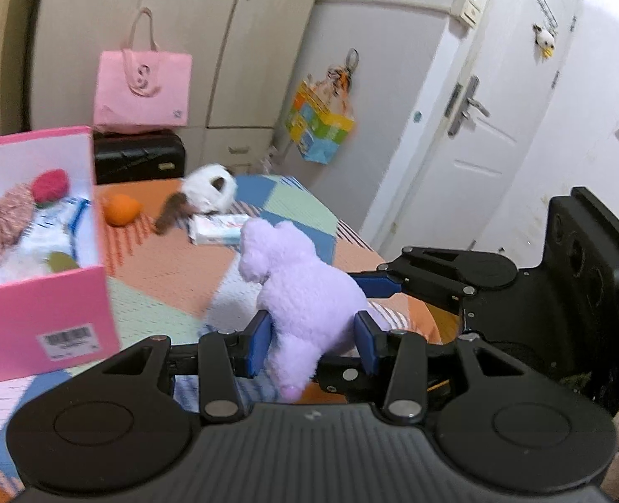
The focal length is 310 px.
What's the distance to point [510, 237] from the camera position?

around 148.6 centimeters

depth of point [236, 204]

around 48.4 centimeters

Need the closer of point [226, 340] and point [360, 370] to the camera.

point [226, 340]

Find out if point [161, 266] is farther than 21 centimeters from the camera
Answer yes or no.

yes

What's the camera's distance to point [551, 217]?

around 14.0 centimeters

